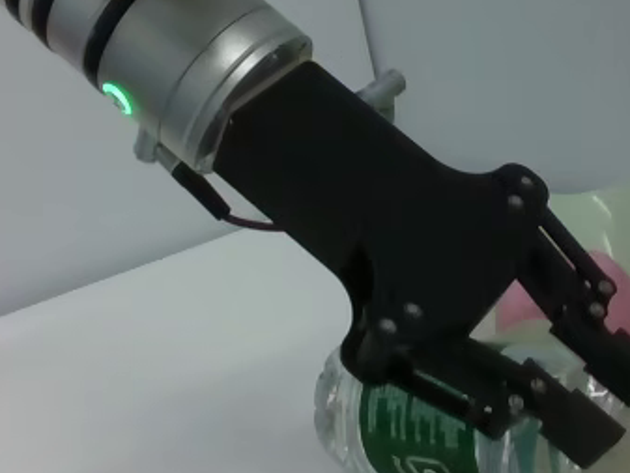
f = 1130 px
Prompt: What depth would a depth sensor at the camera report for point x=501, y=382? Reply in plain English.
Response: 13.7 inches, roughly.

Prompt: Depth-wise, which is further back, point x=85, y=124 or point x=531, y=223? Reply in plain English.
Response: Farther: point x=85, y=124

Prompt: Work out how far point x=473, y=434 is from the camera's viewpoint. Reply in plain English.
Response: About 15.8 inches.

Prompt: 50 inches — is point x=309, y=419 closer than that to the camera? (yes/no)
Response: yes

